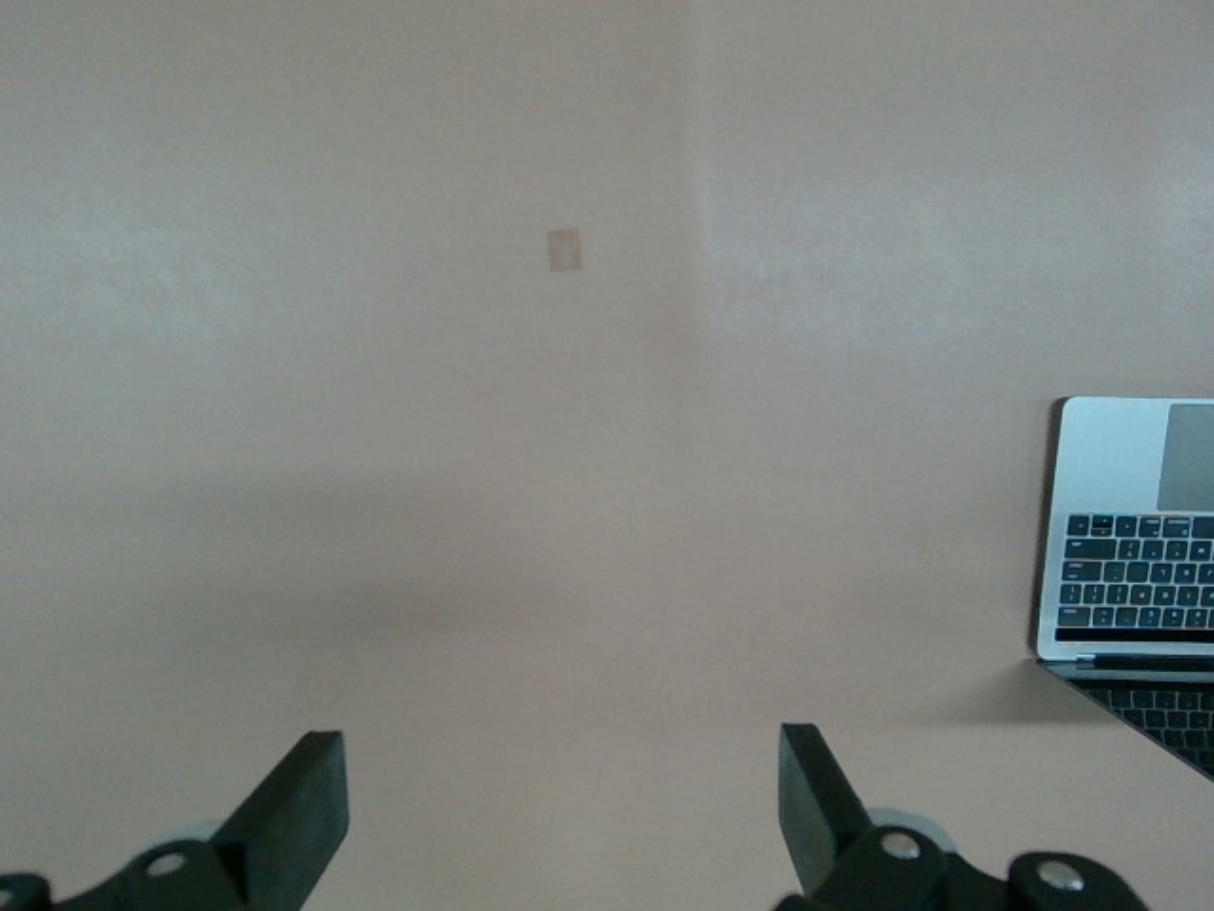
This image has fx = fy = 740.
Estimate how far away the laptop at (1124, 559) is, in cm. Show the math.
Physical size: about 23.6 cm
Opposite edges: (1124, 399), (1124, 720)
Size in pixels = 720 - 399 = 321 px
Depth = focal length * physical size / size in pixels = 740 * 23.6 / 321 = 54.4 cm
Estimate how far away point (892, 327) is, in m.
0.551
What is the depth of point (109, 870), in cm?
60.6
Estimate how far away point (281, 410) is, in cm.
55.5
